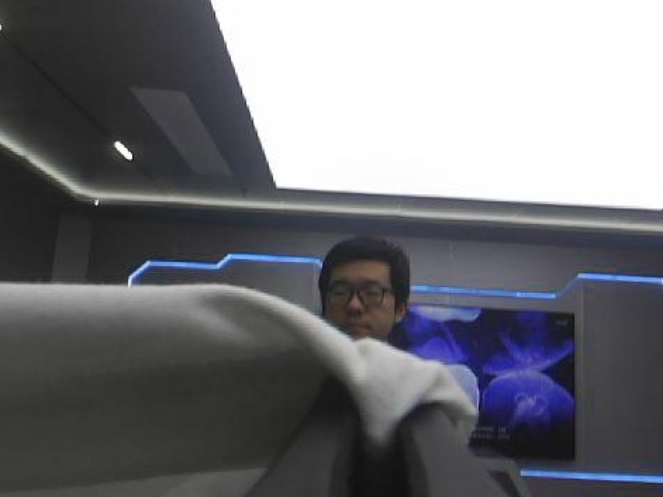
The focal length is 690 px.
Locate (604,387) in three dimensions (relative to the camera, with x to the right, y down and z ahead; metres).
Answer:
(0.680, 0.348, 1.712)

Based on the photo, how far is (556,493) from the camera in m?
1.659

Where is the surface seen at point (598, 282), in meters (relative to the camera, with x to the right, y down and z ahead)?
(0.693, 0.088, 1.775)

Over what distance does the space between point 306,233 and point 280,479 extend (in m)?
1.698

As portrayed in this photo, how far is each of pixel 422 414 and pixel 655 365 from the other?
5.974ft

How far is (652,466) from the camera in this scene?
5.448ft

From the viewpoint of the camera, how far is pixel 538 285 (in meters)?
1.784

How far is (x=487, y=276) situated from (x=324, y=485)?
1762 mm

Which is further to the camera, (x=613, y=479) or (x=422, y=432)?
(x=613, y=479)

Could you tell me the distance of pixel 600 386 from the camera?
5.623 feet

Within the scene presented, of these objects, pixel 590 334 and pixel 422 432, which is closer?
pixel 422 432

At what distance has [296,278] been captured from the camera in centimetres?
174.7

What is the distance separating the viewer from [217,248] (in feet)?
5.868

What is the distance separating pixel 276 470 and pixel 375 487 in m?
0.023

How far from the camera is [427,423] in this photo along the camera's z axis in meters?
0.100

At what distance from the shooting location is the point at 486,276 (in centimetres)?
179.7

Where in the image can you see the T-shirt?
(130,361)
